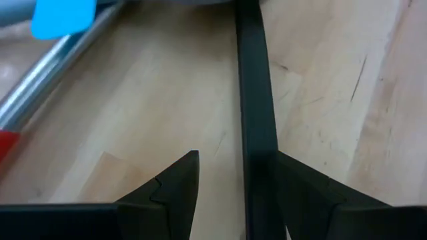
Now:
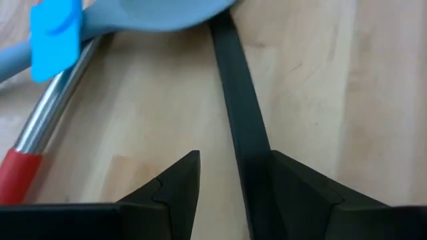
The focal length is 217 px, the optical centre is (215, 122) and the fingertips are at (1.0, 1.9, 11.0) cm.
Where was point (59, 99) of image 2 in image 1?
[60, 66]
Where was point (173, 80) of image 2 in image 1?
[187, 72]
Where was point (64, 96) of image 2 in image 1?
[66, 63]
